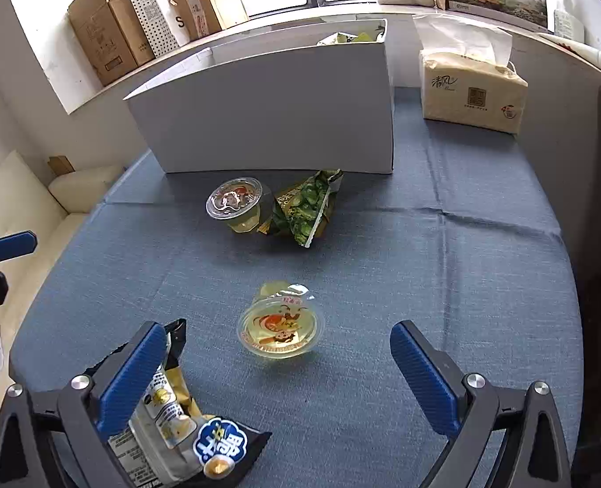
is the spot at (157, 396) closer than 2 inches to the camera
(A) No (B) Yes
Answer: A
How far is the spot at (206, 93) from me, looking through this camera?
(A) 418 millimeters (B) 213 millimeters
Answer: B
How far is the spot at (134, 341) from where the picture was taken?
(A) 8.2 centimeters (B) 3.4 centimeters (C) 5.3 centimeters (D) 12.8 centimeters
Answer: A
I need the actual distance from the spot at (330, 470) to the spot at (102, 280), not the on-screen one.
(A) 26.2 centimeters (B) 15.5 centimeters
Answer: A
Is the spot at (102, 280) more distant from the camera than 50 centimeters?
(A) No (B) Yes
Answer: A
